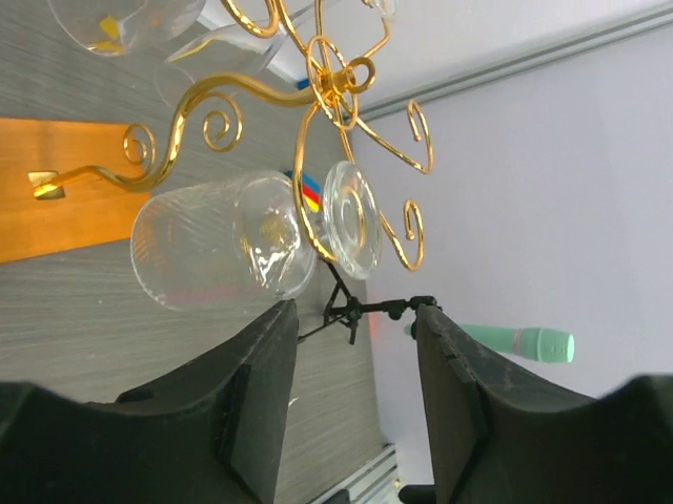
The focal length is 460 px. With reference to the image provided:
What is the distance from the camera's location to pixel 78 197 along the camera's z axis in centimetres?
44.1

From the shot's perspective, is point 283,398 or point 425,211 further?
point 425,211

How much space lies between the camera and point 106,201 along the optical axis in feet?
1.525

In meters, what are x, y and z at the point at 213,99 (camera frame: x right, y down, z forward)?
(-0.174, -0.218, 0.656)

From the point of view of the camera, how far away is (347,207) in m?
0.212

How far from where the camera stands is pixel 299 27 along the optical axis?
0.728 metres

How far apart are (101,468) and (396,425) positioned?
3.198ft

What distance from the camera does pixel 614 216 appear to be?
0.769 meters

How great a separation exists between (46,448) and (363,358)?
0.893 m

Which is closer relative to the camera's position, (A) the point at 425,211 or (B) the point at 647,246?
(B) the point at 647,246

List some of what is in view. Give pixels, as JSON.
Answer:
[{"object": "wine glass rack", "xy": [338, 79]}]

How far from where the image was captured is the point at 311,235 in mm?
192

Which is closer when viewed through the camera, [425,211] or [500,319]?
[500,319]

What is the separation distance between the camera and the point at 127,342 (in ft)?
1.575

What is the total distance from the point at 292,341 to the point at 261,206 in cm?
8.5

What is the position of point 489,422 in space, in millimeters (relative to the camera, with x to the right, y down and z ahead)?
(22, 25, 65)

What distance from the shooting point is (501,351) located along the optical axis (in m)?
0.591

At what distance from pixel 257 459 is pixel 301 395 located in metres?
0.643
